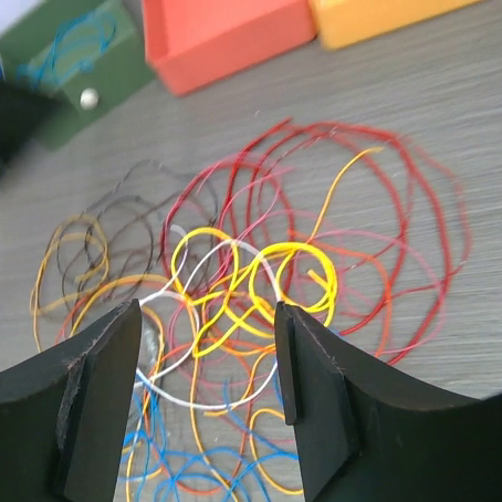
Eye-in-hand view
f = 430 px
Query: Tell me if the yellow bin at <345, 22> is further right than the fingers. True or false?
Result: true
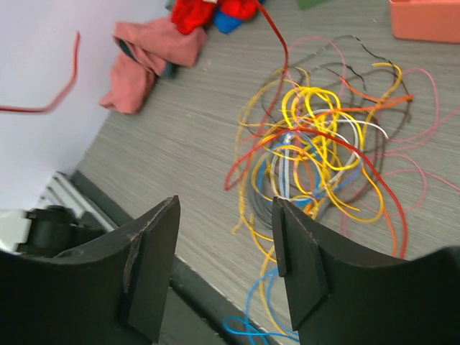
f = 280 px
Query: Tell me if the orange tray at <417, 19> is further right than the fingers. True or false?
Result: true
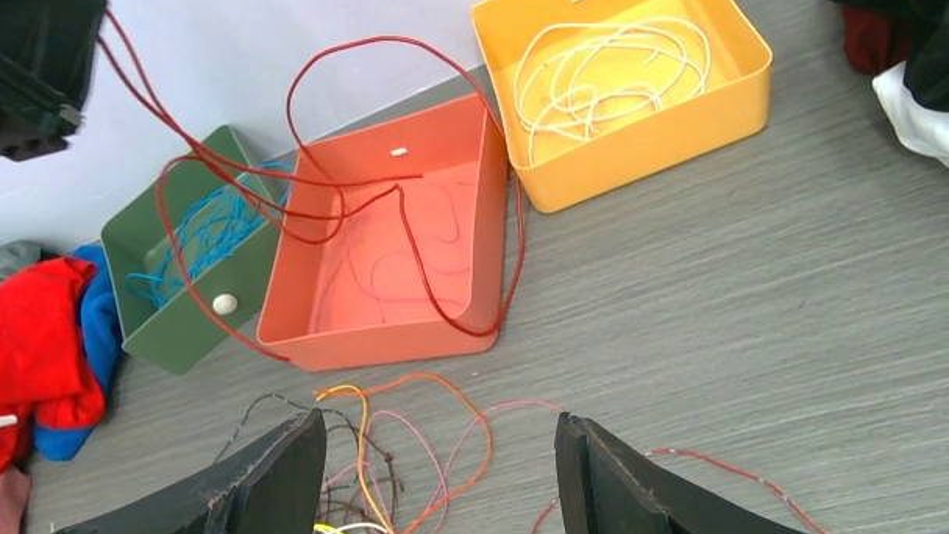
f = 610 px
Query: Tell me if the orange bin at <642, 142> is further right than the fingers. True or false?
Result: true
